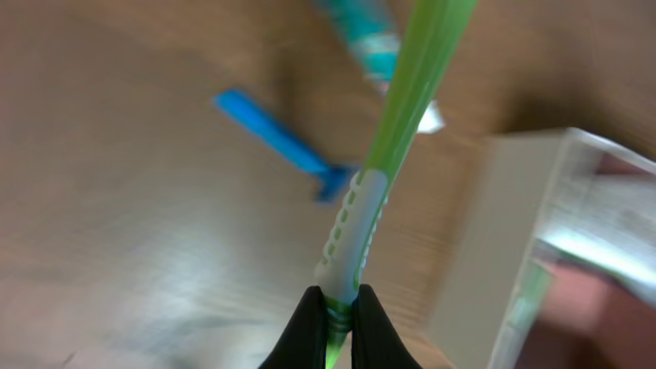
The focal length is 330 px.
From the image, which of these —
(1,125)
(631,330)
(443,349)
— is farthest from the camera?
(631,330)

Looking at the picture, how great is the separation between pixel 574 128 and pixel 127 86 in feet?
1.275

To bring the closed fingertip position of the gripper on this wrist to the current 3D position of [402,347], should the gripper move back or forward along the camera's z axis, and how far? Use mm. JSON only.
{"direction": "back", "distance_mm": 35}

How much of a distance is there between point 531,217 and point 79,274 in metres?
0.326

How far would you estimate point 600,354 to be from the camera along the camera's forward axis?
327mm

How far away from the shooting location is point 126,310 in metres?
0.248

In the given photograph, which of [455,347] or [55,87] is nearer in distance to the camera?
[55,87]

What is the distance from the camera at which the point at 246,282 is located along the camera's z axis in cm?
26.5

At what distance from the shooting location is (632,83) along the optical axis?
0.327 metres

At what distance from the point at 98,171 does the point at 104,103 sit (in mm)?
49

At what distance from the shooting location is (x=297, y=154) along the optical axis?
0.249m

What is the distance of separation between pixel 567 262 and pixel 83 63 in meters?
0.449

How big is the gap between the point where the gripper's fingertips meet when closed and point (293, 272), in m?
0.183

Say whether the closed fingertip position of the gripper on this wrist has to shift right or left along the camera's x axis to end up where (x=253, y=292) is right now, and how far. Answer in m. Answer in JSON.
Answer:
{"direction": "left", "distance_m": 0.061}

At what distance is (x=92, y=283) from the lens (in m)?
0.242

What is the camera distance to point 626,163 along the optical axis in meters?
0.225

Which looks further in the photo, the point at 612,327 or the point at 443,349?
the point at 612,327

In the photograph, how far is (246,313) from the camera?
0.267m

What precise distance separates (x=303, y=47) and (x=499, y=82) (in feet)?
0.580

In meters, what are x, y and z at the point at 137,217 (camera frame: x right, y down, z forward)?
(-0.142, 0.024, 0.244)

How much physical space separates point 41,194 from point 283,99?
18.2cm

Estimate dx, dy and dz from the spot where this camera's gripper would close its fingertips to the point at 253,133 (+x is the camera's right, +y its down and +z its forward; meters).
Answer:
(-0.058, -0.073, 0.160)

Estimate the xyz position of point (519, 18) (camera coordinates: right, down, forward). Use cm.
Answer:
(16.8, -14.8, 29.4)

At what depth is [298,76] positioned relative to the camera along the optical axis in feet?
0.848

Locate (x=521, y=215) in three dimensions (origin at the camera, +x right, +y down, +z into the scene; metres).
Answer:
(0.139, 0.022, 0.242)

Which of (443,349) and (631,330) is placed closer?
(443,349)

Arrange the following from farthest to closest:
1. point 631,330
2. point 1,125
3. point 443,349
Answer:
1. point 631,330
2. point 443,349
3. point 1,125
